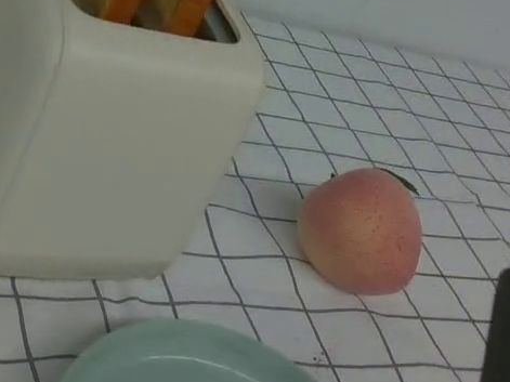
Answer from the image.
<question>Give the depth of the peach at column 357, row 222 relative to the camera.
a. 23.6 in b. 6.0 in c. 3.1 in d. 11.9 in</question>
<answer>a. 23.6 in</answer>
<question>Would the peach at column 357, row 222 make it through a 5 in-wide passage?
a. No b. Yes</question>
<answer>b. Yes</answer>
